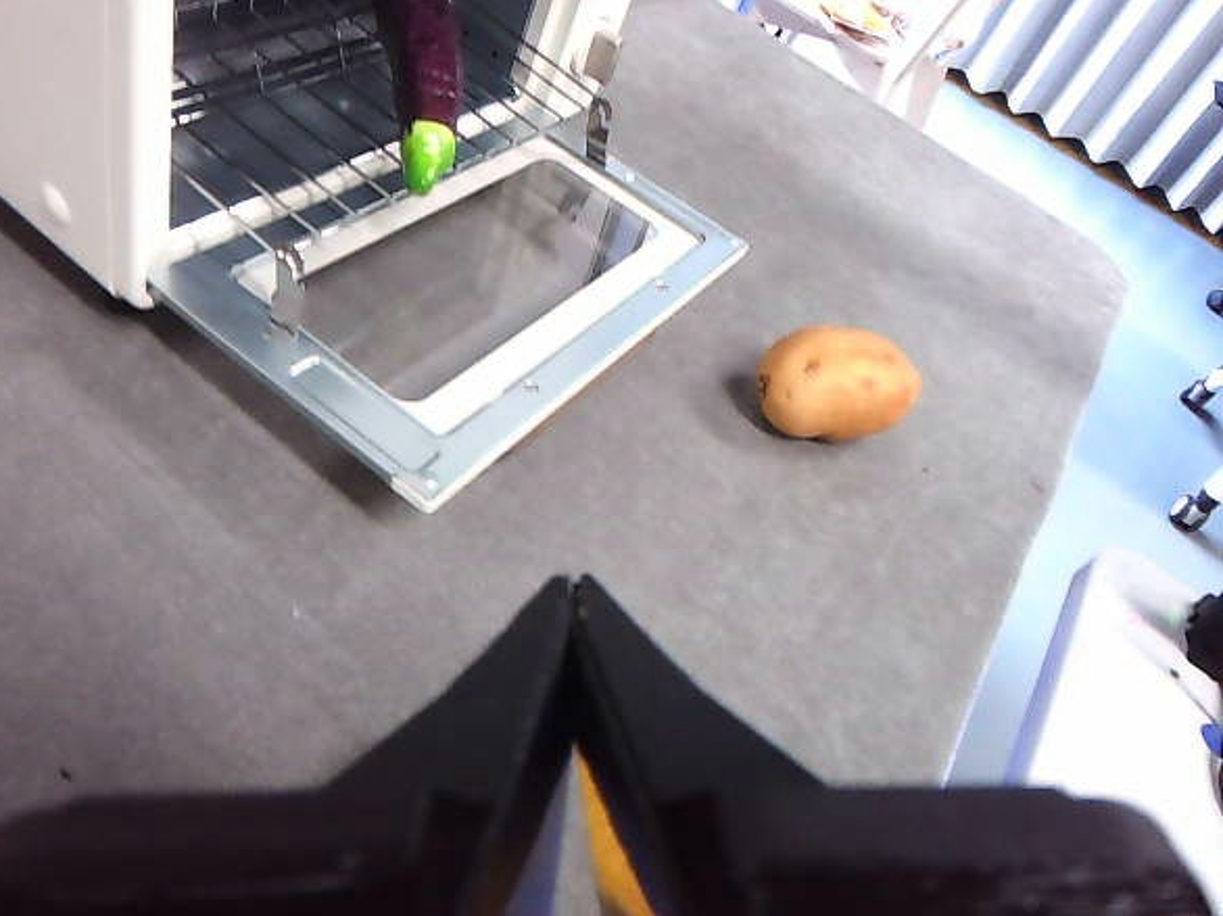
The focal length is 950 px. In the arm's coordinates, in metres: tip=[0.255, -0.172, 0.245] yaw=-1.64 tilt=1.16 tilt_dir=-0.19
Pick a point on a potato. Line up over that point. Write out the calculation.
Potato: at (842, 384)
Spot straight below the gripper: below the picture
Error right in the picture ~ 0.201 m
Error up in the picture ~ 0.299 m
Picture right, in the arm's axes = (cos(yaw), sin(yaw)) = (cos(-1.64), sin(-1.64)) = (-0.069, -0.998)
Picture up, in the arm's axes = (-sin(yaw), cos(yaw)) = (0.998, -0.069)
Move = error right * picture right + error up * picture up = 0.201 * (-0.069, -0.998) + 0.299 * (0.998, -0.069) = (0.285, -0.221) m
Target = tip + move = (0.255, -0.172) + (0.285, -0.221) = (0.540, -0.393) m
Distance to move = sqrt(0.285**2 + (-0.221)**2) = 0.361 m
Lined up before moving (within 0.02 m)? 0.361 >= 0.02, so no
